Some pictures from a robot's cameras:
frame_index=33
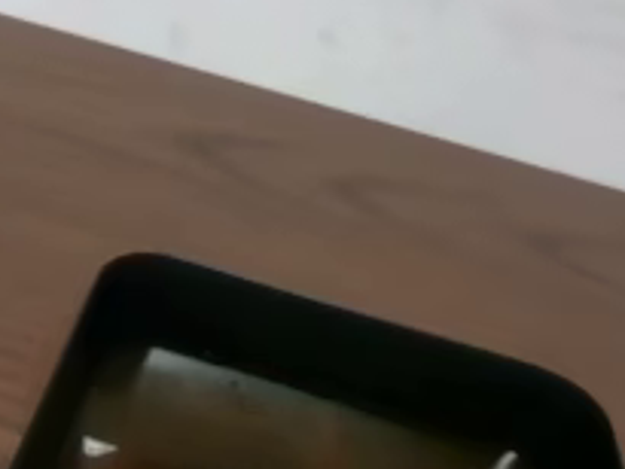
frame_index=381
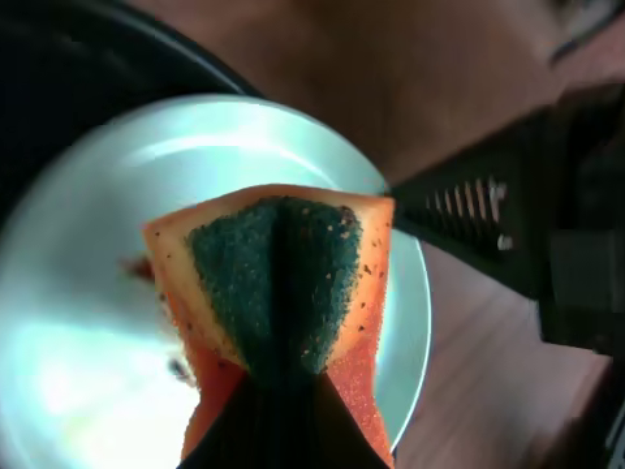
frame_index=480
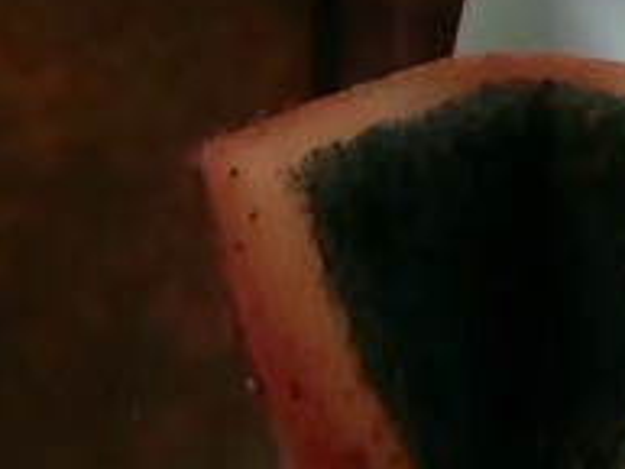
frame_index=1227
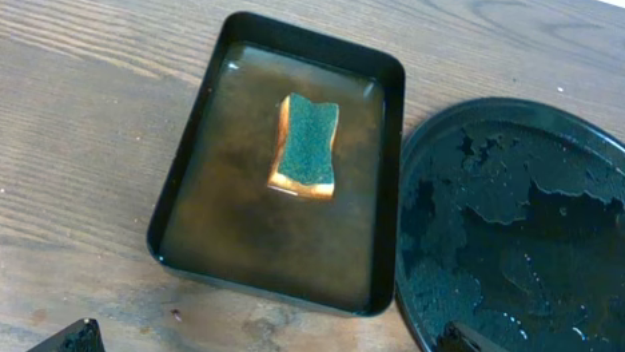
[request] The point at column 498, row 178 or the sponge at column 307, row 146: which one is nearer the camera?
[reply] the sponge at column 307, row 146
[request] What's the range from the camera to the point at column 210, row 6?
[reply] 47.5 cm
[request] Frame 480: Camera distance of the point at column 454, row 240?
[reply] 7.9 cm
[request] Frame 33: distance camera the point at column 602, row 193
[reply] 62.9 cm
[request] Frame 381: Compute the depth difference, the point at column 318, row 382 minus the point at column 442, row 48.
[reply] -24.4 cm
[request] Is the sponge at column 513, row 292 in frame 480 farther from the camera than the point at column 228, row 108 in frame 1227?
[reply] no
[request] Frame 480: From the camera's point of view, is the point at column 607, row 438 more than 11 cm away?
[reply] no
